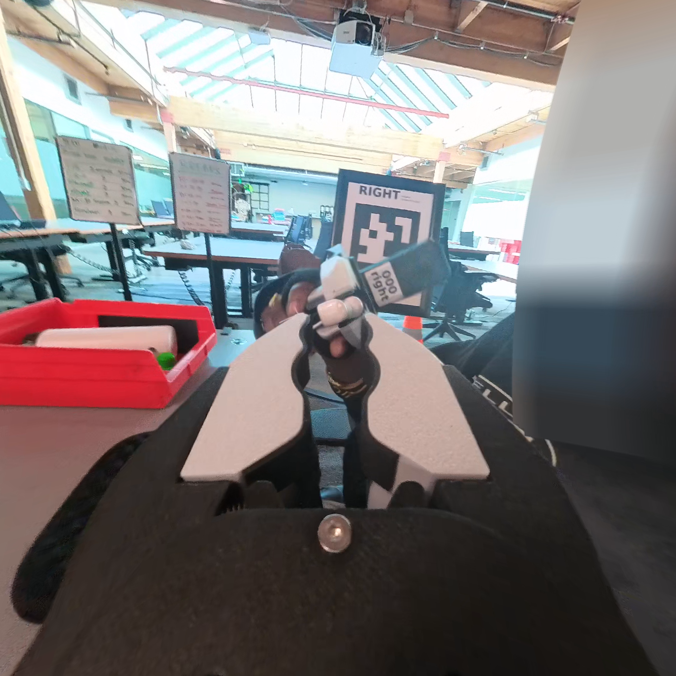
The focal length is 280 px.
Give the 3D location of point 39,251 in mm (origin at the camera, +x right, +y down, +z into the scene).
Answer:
(-2752, -795, 2619)

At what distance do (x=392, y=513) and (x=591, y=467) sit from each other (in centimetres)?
25.1

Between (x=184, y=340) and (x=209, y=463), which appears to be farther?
(x=184, y=340)

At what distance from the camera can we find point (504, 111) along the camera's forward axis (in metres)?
4.838

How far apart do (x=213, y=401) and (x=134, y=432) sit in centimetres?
39.4

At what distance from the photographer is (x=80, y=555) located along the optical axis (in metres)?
0.050

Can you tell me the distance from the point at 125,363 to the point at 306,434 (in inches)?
16.32

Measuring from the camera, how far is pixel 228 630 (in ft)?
0.129

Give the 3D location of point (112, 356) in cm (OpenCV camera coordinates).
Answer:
(-29.7, 2.5, 37.4)

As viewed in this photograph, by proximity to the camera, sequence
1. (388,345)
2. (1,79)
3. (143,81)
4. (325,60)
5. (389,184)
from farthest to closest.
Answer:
(143,81)
(325,60)
(1,79)
(389,184)
(388,345)

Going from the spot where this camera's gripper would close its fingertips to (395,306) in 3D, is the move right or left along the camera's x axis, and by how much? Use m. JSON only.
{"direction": "right", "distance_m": 0.134}

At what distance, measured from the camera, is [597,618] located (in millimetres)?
43

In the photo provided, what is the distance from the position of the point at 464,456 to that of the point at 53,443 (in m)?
0.485

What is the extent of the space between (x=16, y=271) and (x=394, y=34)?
5473 millimetres

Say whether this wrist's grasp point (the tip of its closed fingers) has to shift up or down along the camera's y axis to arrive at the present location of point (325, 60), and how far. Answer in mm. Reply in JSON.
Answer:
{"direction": "up", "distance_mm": 4228}

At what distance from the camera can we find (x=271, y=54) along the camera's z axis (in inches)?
170.61

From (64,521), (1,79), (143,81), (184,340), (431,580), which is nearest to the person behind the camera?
(431,580)

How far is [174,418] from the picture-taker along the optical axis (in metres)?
0.076

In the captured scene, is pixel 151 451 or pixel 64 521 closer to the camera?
pixel 151 451

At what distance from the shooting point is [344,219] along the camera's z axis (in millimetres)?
645

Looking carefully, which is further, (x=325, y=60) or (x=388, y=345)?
(x=325, y=60)

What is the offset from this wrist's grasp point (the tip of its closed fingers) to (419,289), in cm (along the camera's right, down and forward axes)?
(8.2, -3.8, 14.0)

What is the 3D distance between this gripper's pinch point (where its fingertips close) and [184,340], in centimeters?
53.6

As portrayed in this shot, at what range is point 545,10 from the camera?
2900 millimetres

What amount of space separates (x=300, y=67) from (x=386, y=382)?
6.178 meters

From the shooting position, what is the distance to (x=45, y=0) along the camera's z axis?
3056mm

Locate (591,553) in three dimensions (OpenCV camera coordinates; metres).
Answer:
(0.045, 0.038, 0.050)
